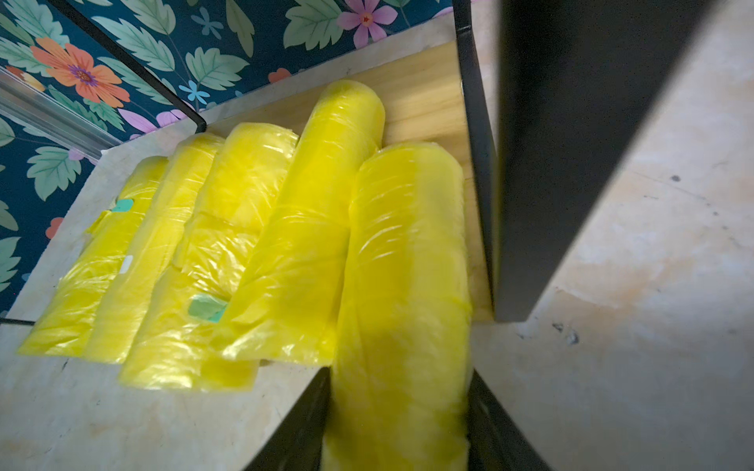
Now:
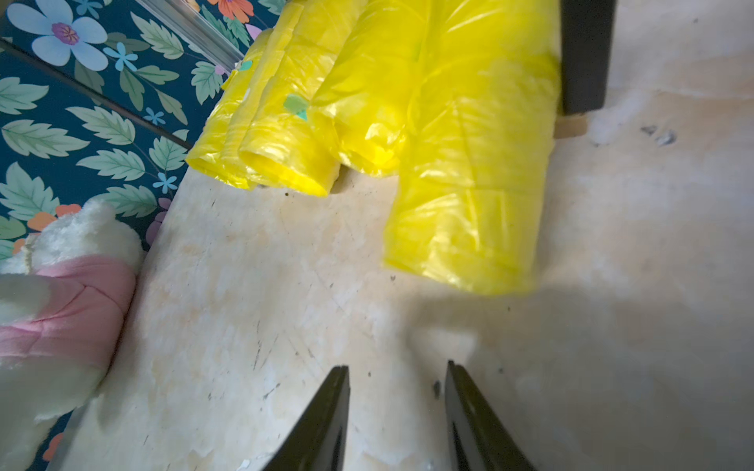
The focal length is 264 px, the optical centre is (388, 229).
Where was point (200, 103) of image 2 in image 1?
[43, 198]
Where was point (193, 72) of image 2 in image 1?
[31, 161]
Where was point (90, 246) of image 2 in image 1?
out of view
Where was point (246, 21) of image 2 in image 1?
[119, 106]
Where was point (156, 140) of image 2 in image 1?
out of view
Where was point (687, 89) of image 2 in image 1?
[576, 288]
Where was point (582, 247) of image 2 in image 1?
hidden
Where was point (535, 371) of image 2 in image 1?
out of view
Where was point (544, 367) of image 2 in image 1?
out of view
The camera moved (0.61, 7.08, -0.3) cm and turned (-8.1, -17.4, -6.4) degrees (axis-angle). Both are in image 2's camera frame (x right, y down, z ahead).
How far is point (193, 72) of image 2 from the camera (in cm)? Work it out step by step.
Match in image 1: (31, 161)
Lens distortion: small, but non-square pixels can throw off triangulation
Depth by eye ≈ 48.9 cm
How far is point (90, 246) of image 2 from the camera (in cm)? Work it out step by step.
Match in image 1: out of view, so can't triangulate
Depth by eye ≈ 31.8 cm
